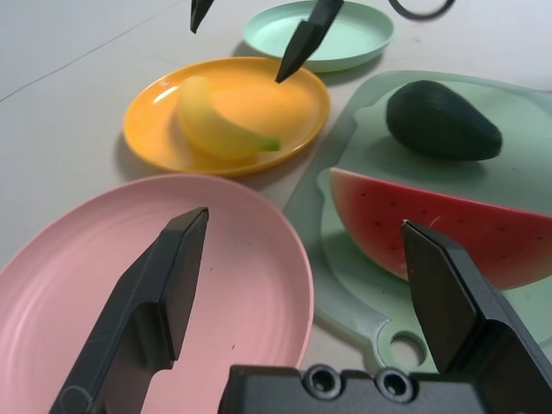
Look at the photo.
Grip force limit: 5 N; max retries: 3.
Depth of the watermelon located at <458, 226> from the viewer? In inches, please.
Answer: 6 inches
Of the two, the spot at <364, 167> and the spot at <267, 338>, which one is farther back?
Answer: the spot at <364, 167>
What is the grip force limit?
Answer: 5 N
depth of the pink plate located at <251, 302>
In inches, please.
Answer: 8 inches
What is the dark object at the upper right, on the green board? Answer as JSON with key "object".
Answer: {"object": "avocado"}
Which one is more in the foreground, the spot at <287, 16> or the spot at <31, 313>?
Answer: the spot at <31, 313>
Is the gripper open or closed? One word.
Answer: Open
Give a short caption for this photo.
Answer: Toy fruit and colourful plates on a table
